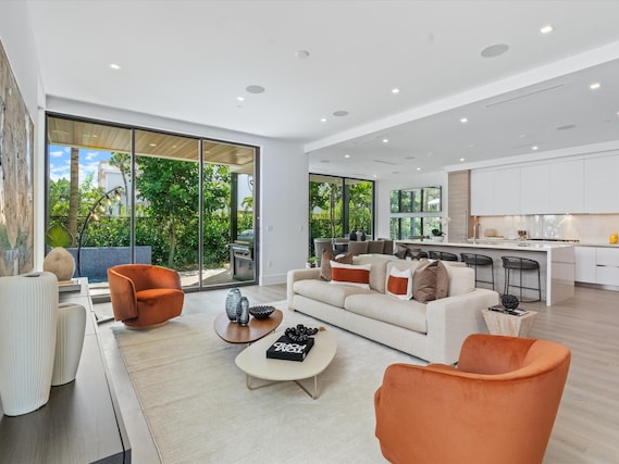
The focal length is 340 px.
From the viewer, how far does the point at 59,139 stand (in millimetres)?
5238

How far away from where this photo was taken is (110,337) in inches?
151

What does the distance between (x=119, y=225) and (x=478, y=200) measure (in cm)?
856

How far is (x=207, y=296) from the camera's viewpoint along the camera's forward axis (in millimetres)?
6019

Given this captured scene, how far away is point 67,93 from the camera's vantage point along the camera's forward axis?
4.88 metres

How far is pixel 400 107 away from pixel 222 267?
174 inches

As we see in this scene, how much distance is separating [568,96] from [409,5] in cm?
300

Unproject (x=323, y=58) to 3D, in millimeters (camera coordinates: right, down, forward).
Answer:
(158, -1870, 3640)

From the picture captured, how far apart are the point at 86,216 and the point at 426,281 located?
5.07 metres

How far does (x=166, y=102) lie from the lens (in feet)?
16.8

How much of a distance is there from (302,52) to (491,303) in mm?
3193

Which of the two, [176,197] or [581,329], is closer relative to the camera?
[581,329]

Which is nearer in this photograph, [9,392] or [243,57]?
[9,392]

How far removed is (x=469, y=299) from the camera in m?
3.11

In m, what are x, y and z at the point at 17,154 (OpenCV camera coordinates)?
(-1.74, -0.46, 2.09)

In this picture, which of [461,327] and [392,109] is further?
[392,109]

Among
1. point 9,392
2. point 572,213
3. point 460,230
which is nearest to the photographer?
point 9,392

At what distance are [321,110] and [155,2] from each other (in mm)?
2898

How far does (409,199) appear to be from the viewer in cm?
1146

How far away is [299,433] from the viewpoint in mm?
2056

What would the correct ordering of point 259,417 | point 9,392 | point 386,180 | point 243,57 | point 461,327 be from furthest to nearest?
point 386,180
point 243,57
point 461,327
point 259,417
point 9,392

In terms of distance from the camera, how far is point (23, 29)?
2612mm

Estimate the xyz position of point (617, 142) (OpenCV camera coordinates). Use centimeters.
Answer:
(616, -178, 656)
